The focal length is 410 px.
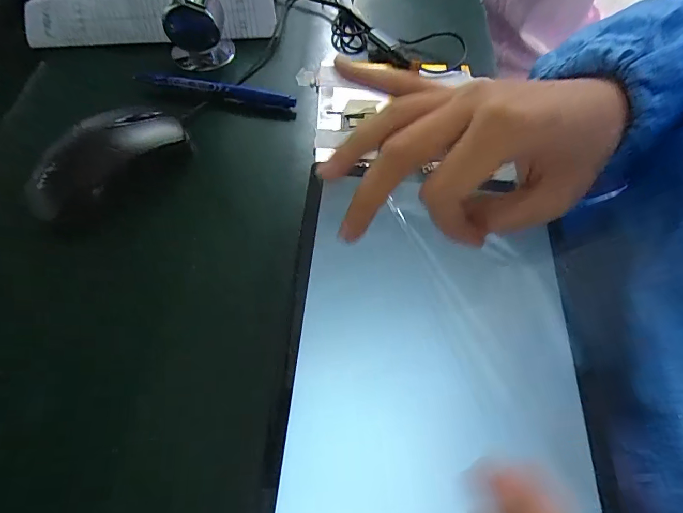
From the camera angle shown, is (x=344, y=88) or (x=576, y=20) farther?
(x=576, y=20)

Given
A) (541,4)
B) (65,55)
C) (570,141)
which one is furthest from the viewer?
(541,4)

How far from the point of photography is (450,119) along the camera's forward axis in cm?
17.3

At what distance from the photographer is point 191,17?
324 mm

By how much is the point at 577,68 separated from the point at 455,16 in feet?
1.171

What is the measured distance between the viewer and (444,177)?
168 mm

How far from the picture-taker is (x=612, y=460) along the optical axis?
0.200 metres

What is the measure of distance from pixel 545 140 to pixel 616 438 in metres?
0.152

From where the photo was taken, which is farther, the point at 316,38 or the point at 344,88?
the point at 316,38

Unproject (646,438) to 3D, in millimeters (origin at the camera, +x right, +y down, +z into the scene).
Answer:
(141, 84, 188)

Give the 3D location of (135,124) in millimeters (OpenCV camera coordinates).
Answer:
(-142, -91, 280)

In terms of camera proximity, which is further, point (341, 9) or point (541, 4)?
point (541, 4)

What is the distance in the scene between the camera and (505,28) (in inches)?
29.77

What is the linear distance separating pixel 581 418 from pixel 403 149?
14.6cm

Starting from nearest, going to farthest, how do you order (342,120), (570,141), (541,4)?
(570,141), (342,120), (541,4)

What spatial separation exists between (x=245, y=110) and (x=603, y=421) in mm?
312

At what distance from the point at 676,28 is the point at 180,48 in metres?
0.343

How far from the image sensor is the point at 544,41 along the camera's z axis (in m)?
0.789

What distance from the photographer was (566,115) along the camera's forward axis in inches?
6.75

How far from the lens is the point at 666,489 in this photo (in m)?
0.171

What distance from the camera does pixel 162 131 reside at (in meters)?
0.289

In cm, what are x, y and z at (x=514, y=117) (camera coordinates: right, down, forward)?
(6.8, -5.5, 16.0)

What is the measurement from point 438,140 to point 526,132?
34mm
